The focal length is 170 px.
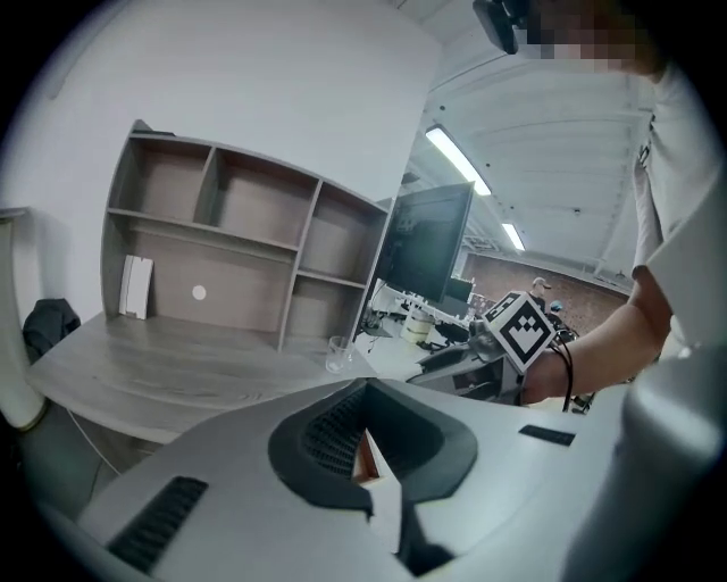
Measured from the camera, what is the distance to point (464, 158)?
1.37 meters

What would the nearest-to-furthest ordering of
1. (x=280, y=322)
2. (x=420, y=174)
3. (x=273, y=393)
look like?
(x=273, y=393)
(x=280, y=322)
(x=420, y=174)

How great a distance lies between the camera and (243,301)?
1.805ft

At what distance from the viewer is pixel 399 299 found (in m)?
4.14

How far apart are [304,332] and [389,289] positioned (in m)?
3.35

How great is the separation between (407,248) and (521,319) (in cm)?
104.4

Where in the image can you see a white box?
(136, 287)

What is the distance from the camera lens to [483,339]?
0.606ft

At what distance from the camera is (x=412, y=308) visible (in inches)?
119.79

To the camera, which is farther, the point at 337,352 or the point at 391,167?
the point at 391,167

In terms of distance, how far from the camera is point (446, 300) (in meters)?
2.41

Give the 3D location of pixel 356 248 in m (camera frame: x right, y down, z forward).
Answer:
(-0.030, -0.174, 0.698)

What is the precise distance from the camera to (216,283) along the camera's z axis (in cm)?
48.7

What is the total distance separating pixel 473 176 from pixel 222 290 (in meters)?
2.49

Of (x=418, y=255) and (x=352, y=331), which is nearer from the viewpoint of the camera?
(x=352, y=331)

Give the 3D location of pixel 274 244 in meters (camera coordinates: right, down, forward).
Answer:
(-0.252, -0.128, 0.444)

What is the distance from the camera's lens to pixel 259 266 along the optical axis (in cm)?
54.5

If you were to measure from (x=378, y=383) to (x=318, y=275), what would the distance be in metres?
0.47
